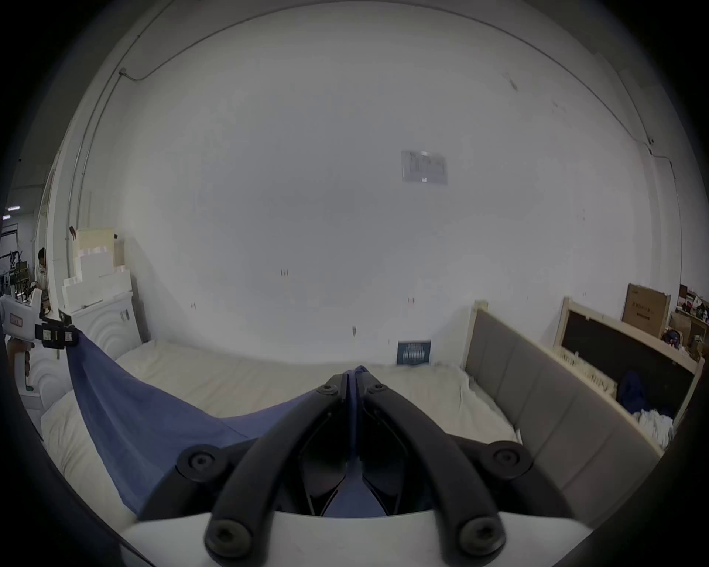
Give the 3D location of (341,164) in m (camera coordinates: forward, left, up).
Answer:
(0.874, 0.063, 0.554)

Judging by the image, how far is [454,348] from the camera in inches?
40.28

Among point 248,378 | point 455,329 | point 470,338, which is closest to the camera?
point 248,378

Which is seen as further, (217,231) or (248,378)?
(217,231)

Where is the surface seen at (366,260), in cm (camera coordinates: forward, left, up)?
(95.6, -5.3, 11.0)

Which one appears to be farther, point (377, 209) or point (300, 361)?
point (300, 361)

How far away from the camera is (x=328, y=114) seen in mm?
817

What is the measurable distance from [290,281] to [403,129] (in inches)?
36.93

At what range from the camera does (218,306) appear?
1023mm

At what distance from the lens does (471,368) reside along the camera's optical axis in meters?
0.835

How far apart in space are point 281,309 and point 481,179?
121.6 cm

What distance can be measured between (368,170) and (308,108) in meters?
0.486

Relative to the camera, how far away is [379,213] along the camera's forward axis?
3.002ft

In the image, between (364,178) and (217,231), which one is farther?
(217,231)

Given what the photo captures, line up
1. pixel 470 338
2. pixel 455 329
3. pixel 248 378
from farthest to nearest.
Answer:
pixel 455 329 → pixel 470 338 → pixel 248 378

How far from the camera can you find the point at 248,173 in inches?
34.91

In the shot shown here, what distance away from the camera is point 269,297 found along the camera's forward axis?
100.3 centimetres

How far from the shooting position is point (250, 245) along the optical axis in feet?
3.141

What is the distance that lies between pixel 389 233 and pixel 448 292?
0.409 meters

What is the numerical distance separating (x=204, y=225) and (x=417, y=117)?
1268 millimetres

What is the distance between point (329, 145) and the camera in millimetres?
854

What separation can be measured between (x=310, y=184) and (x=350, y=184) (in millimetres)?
190

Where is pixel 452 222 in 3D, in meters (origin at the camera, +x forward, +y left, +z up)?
(0.907, -0.466, 0.295)
